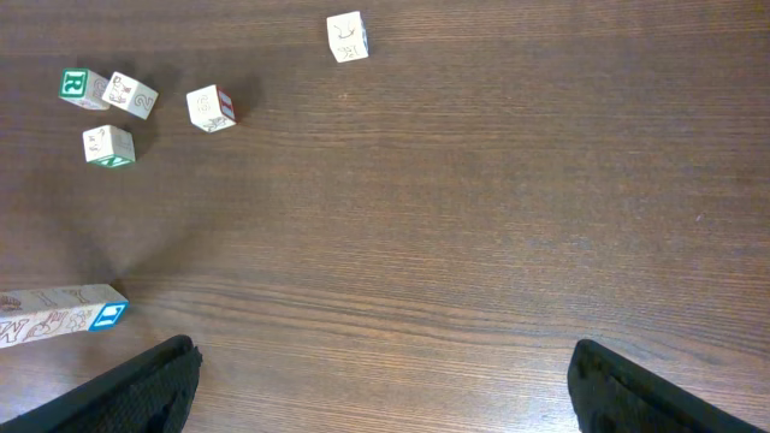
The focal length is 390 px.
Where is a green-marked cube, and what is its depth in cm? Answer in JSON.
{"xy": [108, 142], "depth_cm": 37.1}
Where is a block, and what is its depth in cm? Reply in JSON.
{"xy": [43, 313], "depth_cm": 30.1}
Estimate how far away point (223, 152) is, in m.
0.386
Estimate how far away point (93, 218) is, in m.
0.399
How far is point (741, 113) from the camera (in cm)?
32.3
